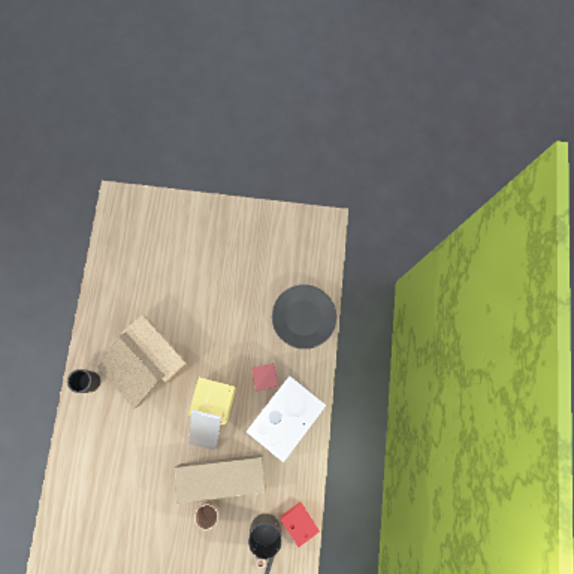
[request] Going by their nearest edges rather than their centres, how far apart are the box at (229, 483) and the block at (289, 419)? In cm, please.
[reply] 2.0
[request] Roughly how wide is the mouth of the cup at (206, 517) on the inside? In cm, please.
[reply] 4.3
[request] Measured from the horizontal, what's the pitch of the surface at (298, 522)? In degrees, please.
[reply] 3
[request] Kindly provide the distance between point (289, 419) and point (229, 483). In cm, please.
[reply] 17.3
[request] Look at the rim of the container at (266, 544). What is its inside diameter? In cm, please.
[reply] 6.2
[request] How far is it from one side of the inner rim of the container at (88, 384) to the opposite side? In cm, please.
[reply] 4.2
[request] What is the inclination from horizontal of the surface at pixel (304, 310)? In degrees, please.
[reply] 0
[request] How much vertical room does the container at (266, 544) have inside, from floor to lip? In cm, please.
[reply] 8.7
